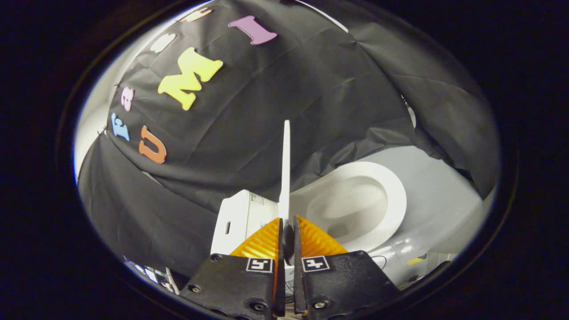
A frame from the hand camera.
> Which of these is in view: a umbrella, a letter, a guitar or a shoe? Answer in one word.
Letter
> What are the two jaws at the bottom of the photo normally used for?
They are used for gripping and holding objects.
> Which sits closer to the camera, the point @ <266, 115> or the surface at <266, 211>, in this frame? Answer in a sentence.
For the point @ <266, 115> versus the surface at <266, 211>, closer to the camera is the surface at <266, 211>.
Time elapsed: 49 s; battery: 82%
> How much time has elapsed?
49 seconds
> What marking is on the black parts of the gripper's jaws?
Black and white square tags
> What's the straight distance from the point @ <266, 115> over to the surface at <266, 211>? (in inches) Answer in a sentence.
The 3D distance between the point @ <266, 115> and the surface at <266, 211> comes to 25.5 inches.
